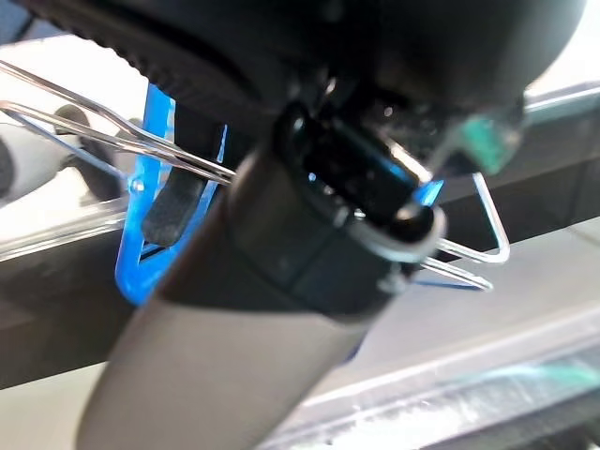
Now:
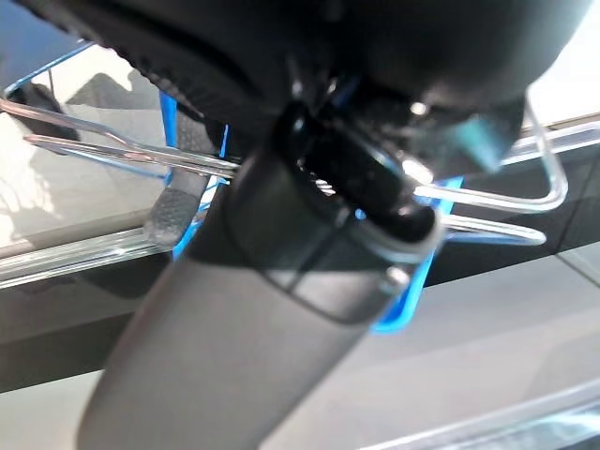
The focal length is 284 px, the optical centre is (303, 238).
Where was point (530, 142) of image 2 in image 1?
hidden
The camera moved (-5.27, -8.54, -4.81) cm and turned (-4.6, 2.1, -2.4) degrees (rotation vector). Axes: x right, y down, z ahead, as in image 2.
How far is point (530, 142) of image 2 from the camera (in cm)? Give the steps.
Same point in image 1: hidden, so can't triangulate
Estimated depth ≈ 54.2 cm
